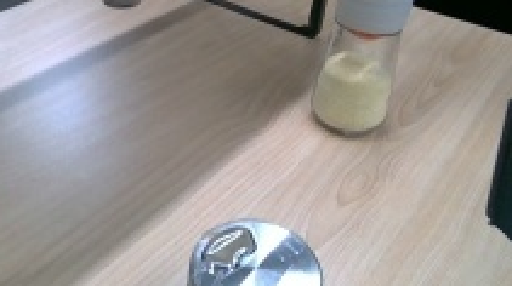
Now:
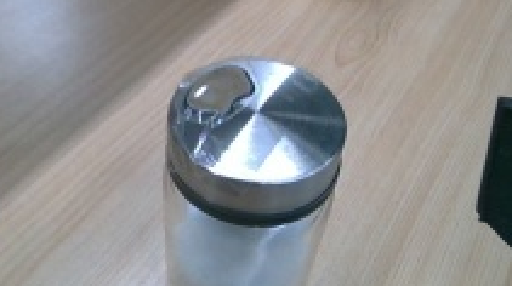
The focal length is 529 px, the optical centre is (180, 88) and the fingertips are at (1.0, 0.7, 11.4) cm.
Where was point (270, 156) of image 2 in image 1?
out of view
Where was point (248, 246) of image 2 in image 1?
out of view
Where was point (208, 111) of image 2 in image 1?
[219, 264]
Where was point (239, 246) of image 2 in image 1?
out of view
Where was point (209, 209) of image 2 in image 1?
out of view
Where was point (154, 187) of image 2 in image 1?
out of view
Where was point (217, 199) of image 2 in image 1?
out of view
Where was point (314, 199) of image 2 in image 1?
out of view
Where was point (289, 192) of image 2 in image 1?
out of view
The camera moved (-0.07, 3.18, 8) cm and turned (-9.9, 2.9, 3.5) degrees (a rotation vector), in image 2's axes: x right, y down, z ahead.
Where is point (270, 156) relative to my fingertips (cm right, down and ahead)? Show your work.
Match in image 1: out of view, so can't triangulate
Depth ≈ 19.0 cm
Right of the camera = (x − centre x) × depth ÷ focal length = (270 − 180) × 19.0 ÷ 529 = 3.2 cm
Down from the camera = (y − centre y) × depth ÷ focal length = (156 − 88) × 19.0 ÷ 529 = 2.4 cm
Offset = (right, down, depth) − fingertips = (3.2, 2.4, 19.0) − (1.0, 0.7, 11.4) = (2.2, 1.7, 7.6) cm
Between the fingers? no
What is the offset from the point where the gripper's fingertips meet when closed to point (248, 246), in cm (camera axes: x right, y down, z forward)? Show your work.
Match in image 1: out of view, so can't triangulate
Depth ≈ 20.7 cm
Right of the camera = (x − centre x) × depth ÷ focal length = (248 − 180) × 20.7 ÷ 529 = 2.7 cm
Down from the camera = (y − centre y) × depth ÷ focal length = (246 − 88) × 20.7 ÷ 529 = 6.2 cm
Offset = (right, down, depth) − fingertips = (2.7, 6.2, 20.7) − (1.0, 0.7, 11.4) = (1.7, 5.5, 9.3) cm
Between the fingers? no
